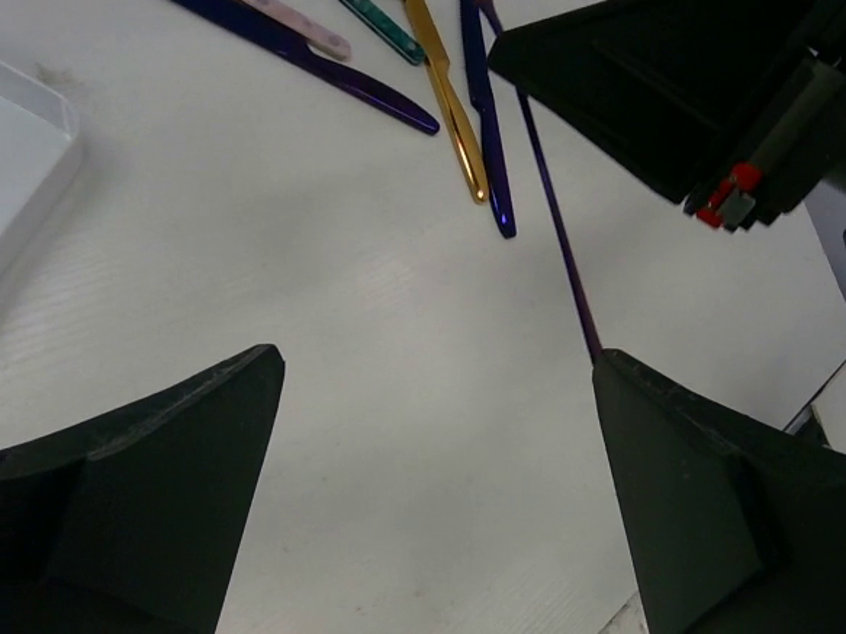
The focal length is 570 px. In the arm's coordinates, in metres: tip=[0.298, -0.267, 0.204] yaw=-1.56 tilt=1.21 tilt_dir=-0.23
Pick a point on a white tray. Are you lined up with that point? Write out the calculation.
White tray: pixel (39, 144)
Going straight down, the gripper lands at: (268, 400)
Gap right in the picture ≈ -0.119 m
Gap up in the picture ≈ 0.114 m
Picture right, in the arm's axes = (cos(yaw), sin(yaw)) = (cos(-1.56), sin(-1.56)) = (0.011, -1.000)
Picture up, in the arm's axes = (-sin(yaw), cos(yaw)) = (1.000, 0.011)
Move = gap right * picture right + gap up * picture up = -0.119 * (0.011, -1.000) + 0.114 * (1.000, 0.011) = (0.113, 0.120) m
Goal = tip + move = (0.298, -0.267) + (0.113, 0.120) = (0.411, -0.147) m
Distance to move = sqrt(0.113^2 + 0.120^2) = 0.165 m
Lined up (within 0.02 m)? 0.165 >= 0.02, so no
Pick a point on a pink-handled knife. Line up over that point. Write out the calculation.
Pink-handled knife: pixel (330, 45)
Going straight down, the gripper lands at: (268, 400)
Gap right in the picture ≈ 0.014 m
Gap up in the picture ≈ 0.215 m
Picture right, in the arm's axes = (cos(yaw), sin(yaw)) = (cos(-1.56), sin(-1.56)) = (0.011, -1.000)
Picture up, in the arm's axes = (-sin(yaw), cos(yaw)) = (1.000, 0.011)
Move = gap right * picture right + gap up * picture up = 0.014 * (0.011, -1.000) + 0.215 * (1.000, 0.011) = (0.215, -0.012) m
Goal = tip + move = (0.298, -0.267) + (0.215, -0.012) = (0.513, -0.279) m
Distance to move = sqrt(0.215^2 + (-0.012)^2) = 0.215 m
Lined up to begin with (within 0.02 m)? 0.215 >= 0.02, so no
